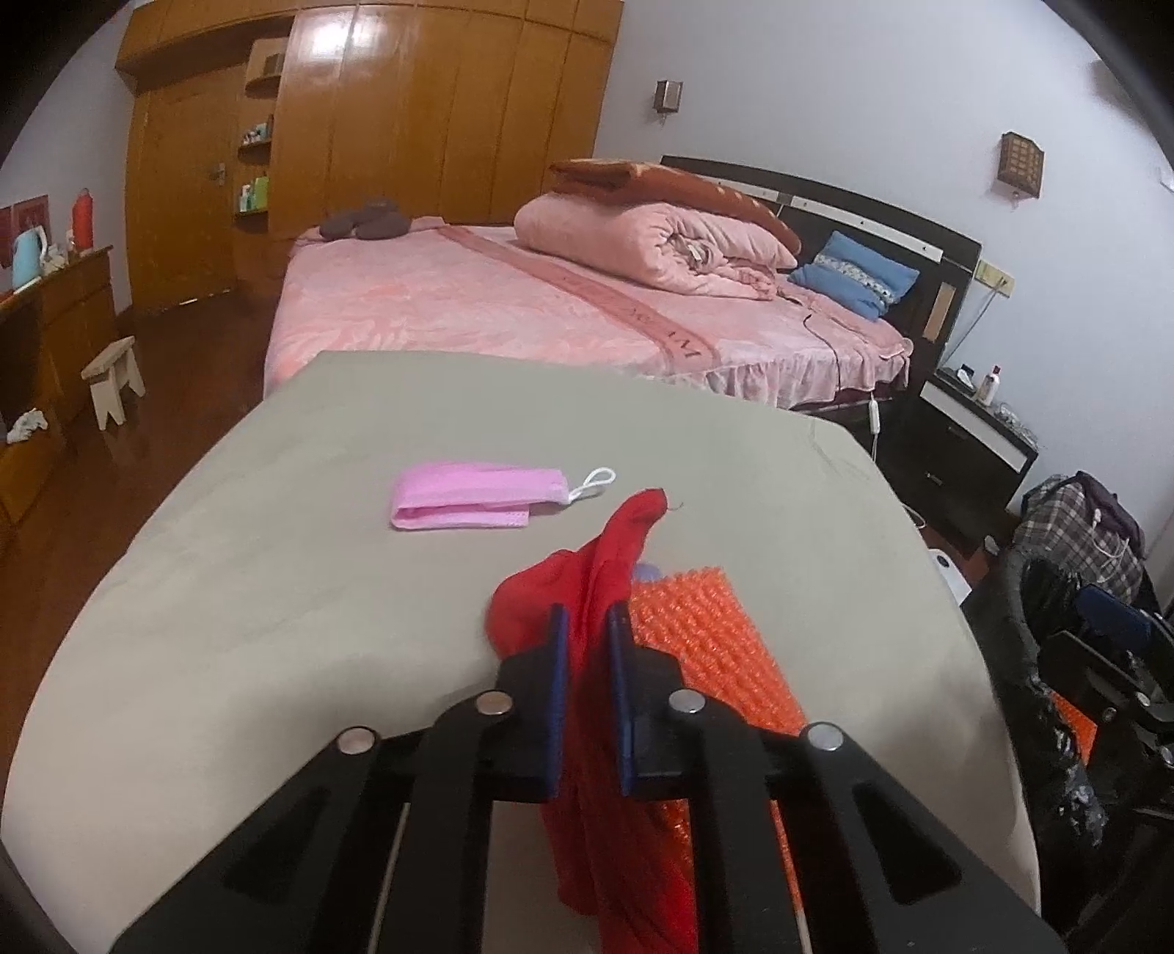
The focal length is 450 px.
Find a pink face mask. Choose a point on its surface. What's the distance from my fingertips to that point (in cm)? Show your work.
Where the fingertips would meet: at (586, 617), depth ≈ 13.1 cm
Pink face mask: at (430, 494), depth ≈ 22.2 cm
Forward = object depth − fingertip depth = 22.2 − 13.1 = 9.1 cm
Right of the fingertips ≈ -8.1 cm
Down from the fingertips ≈ -3.7 cm
Total distance = √(forward² + right² + down²) = √(9.1² + (-8.1)² + (-3.7)²) = 12.7 cm
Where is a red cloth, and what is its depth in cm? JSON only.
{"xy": [617, 866], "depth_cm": 8.8}
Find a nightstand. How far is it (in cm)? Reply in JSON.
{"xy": [952, 459], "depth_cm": 113.1}
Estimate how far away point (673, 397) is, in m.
0.392
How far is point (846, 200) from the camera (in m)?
1.404
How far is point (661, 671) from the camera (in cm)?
8.8
